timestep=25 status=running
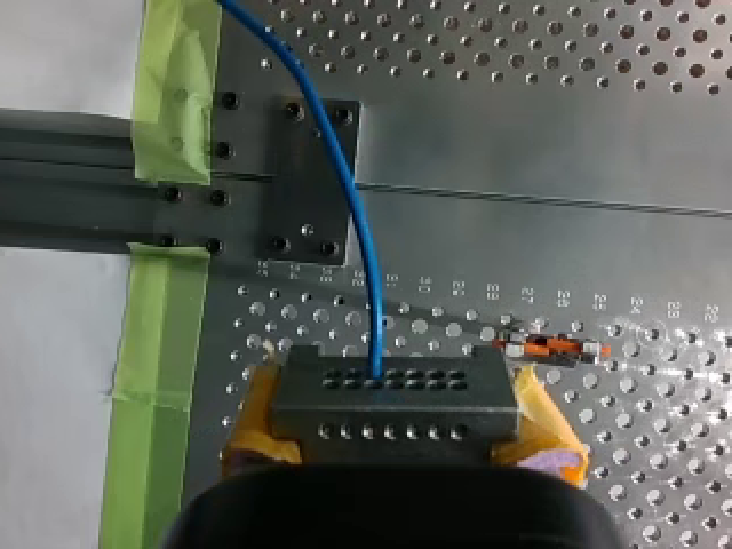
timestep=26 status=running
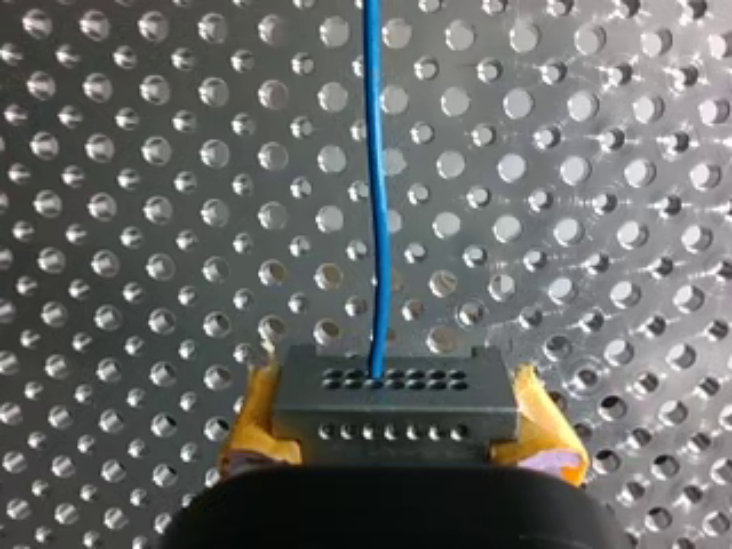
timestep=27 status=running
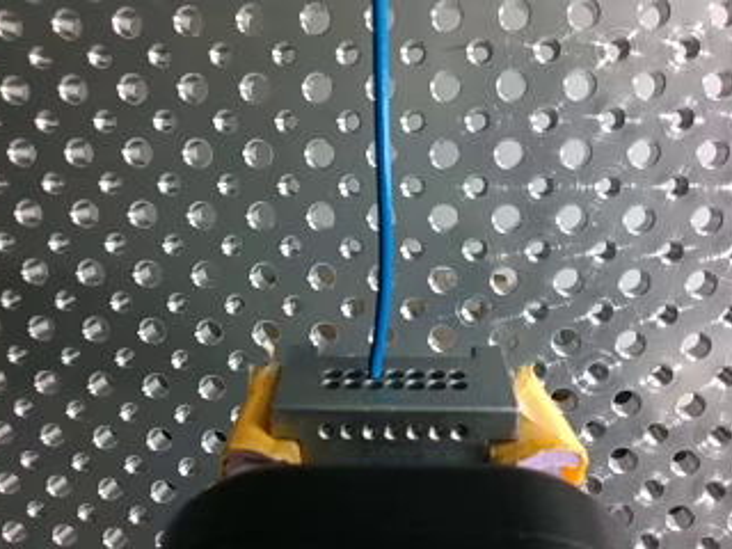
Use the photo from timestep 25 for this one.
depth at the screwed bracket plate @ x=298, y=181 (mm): 418
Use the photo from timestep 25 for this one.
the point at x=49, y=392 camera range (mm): 440
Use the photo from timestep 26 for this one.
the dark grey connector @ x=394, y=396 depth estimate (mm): 117
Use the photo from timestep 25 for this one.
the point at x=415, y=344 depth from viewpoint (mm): 404
